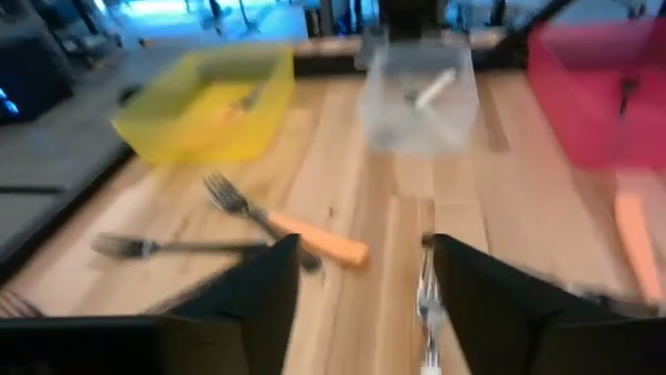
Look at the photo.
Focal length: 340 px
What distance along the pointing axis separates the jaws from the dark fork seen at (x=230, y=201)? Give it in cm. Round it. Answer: 24 cm or so.
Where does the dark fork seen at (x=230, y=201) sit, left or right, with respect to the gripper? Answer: The answer is left.
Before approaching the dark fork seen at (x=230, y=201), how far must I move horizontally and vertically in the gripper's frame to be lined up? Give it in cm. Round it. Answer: Shift 13 cm to the left and 8 cm down.
